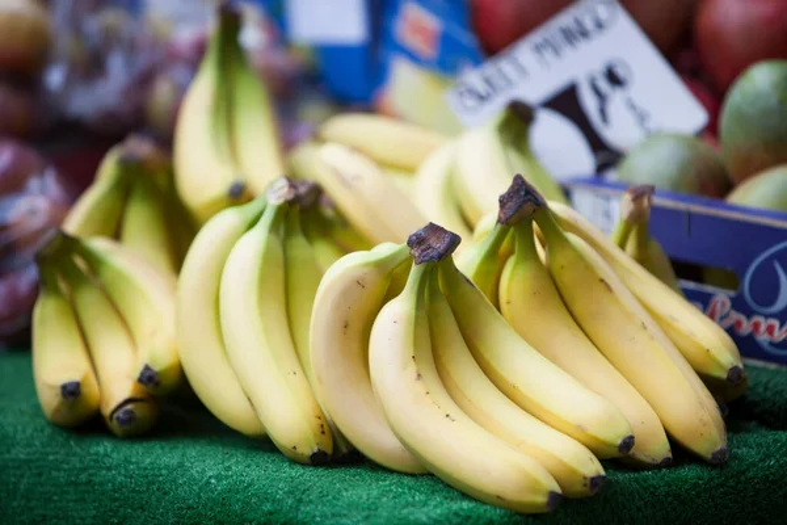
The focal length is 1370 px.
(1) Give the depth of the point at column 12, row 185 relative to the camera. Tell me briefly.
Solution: Roughly 129.9 cm.
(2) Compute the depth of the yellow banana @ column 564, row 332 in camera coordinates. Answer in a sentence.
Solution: The yellow banana @ column 564, row 332 sits about 85.6 cm away.
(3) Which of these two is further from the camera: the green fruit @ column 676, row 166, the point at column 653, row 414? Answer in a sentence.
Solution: It's the green fruit @ column 676, row 166.
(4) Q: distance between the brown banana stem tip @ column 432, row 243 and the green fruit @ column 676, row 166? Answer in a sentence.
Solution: My estimate is 38.3 cm.
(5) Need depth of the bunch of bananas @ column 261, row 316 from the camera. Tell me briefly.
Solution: About 89.0 cm from the camera.
